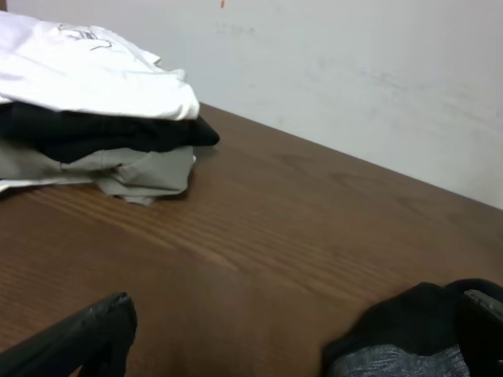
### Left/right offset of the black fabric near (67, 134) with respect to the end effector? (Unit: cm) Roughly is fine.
Approximately 19 cm left.

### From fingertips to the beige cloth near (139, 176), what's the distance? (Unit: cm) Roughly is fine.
28 cm away.

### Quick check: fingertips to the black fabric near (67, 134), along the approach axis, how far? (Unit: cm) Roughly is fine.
20 cm from the fingertips.

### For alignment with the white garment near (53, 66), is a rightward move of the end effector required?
nope

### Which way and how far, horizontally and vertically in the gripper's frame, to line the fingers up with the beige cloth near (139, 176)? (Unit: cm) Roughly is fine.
Go 15 cm left and 6 cm down.

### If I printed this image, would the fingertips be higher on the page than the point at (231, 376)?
Yep.

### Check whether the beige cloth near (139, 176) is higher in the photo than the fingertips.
Yep.

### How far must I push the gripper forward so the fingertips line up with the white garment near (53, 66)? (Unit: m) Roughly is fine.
Estimated 0.24 m.

